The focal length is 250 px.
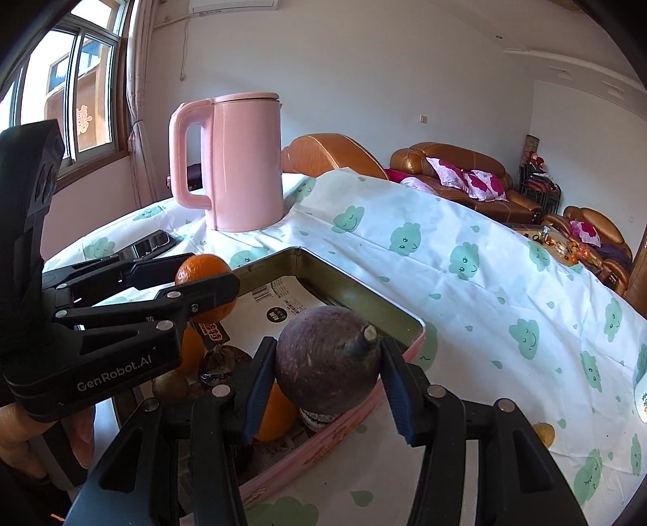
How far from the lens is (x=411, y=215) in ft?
1.16

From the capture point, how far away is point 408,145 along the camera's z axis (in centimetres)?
238.0

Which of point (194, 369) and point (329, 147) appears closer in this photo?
point (194, 369)

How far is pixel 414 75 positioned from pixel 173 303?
3029 millimetres

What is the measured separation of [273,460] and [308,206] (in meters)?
0.38

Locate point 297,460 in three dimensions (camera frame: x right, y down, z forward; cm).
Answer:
(-1.3, 8.4, 9.2)

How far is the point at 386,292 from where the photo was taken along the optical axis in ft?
0.83

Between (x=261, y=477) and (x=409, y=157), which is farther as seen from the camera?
(x=409, y=157)

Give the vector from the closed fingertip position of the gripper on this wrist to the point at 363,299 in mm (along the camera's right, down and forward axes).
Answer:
(29, -20, 73)

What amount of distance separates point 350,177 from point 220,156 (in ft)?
0.73

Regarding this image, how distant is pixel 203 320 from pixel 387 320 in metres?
0.13

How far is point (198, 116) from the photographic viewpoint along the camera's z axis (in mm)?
252

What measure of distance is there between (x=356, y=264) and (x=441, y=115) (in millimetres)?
3032

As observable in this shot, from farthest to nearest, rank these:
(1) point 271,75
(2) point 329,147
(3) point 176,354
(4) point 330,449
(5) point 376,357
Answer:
1. (1) point 271,75
2. (2) point 329,147
3. (4) point 330,449
4. (5) point 376,357
5. (3) point 176,354

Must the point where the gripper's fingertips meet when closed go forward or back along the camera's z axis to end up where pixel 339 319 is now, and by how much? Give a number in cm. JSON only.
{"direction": "back", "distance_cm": 2.6}

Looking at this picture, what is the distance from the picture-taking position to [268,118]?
0.30 meters

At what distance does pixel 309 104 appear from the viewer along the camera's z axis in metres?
1.88

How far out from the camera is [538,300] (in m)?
0.24

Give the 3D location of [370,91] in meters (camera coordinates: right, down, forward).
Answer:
(0.433, -1.868, 1.928)

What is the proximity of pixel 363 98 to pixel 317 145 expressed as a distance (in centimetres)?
133.4

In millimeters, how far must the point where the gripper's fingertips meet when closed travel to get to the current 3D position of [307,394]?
40

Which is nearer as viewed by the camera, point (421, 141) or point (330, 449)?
point (330, 449)

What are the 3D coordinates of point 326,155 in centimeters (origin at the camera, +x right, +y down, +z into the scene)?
(-0.1, -64.2, 118.2)

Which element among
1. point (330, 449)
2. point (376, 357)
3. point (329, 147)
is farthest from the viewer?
point (329, 147)

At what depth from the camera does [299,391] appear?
92mm

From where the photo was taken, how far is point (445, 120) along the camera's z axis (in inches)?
89.95

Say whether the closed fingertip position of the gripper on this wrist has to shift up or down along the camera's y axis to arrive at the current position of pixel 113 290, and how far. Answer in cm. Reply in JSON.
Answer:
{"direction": "up", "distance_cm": 2.9}
